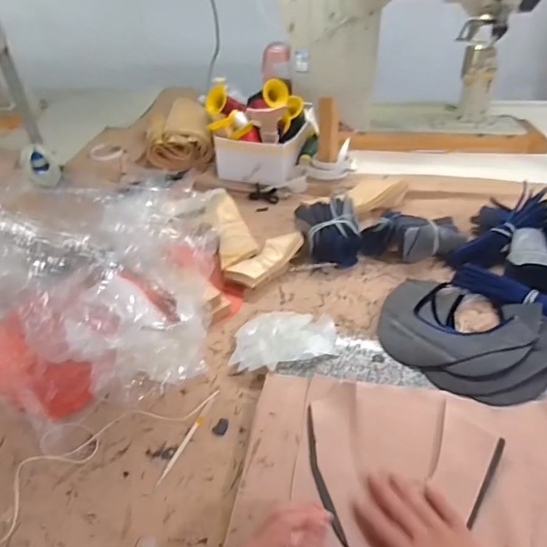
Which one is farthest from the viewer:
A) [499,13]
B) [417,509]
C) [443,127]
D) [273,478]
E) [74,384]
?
[443,127]

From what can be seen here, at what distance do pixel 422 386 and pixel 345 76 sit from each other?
760mm

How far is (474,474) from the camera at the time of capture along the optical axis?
18.04 inches

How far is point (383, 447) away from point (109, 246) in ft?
1.348

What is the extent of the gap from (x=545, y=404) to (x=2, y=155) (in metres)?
1.408

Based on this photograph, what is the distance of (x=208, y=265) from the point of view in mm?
577

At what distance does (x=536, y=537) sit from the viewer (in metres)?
0.421

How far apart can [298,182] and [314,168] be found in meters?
0.067

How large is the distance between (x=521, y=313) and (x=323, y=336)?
11.24 inches

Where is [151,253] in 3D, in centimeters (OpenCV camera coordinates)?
(-16.3, -2.7, 58.4)

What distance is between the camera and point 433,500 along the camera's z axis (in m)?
0.437

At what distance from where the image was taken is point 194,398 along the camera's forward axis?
58.2 cm

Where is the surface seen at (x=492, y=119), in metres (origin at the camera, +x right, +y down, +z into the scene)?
(0.530, -0.372, 1.057)

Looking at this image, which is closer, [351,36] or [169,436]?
[169,436]

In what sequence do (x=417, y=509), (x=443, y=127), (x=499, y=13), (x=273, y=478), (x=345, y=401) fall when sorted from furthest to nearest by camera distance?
(x=443, y=127) > (x=499, y=13) > (x=345, y=401) > (x=273, y=478) > (x=417, y=509)

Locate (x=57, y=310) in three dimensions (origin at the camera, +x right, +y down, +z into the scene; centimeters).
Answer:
(-26.9, 4.6, 54.4)

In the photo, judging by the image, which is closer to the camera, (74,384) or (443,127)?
(74,384)

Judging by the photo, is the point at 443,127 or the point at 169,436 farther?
the point at 443,127

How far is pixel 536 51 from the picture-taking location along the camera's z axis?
6.022 ft

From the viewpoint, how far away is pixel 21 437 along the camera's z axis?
547 mm

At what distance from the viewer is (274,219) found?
0.881 m

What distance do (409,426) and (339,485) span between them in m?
0.110

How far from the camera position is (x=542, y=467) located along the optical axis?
46.5 centimetres
